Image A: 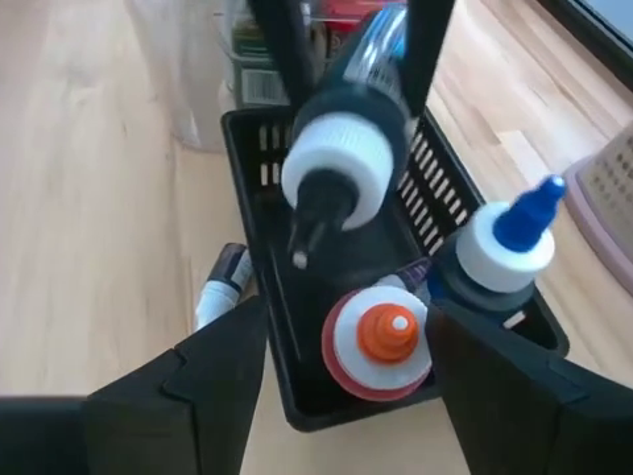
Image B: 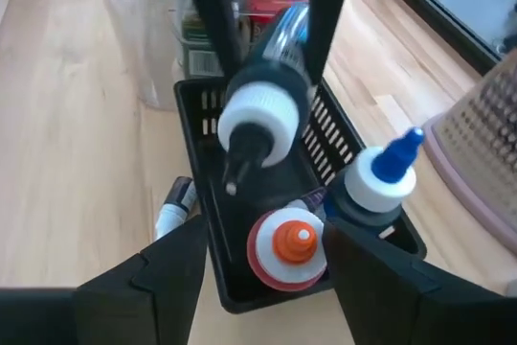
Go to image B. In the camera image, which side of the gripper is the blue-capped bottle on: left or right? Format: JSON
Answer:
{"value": "right"}
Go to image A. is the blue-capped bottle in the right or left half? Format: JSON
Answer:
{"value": "right"}
